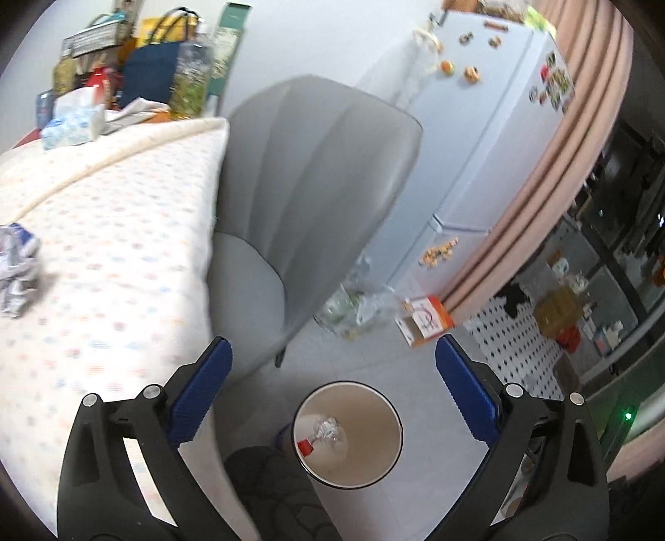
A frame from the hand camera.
If I'm looking through this camera, how far away is the round cream trash bin at (x=374, y=395)? Answer in m. A rough figure will do. Format: JSON
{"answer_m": 0.50}
If I'm looking through this camera, how far away is pixel (x=255, y=174)? Answer in m. A rough figure will do. Format: JSON
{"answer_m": 0.56}
Determine whether the red wrapper at (x=304, y=446) is positioned at a distance of less than 0.93 m from the camera. Format: JSON
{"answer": true}
What's the depth of pixel (x=446, y=89) in this frame? Answer in m. A rough figure will do. Format: JSON
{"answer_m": 0.69}
the depth at the fridge at (x=478, y=137)? Answer in m. A rough figure will do. Format: JSON
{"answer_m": 0.64}
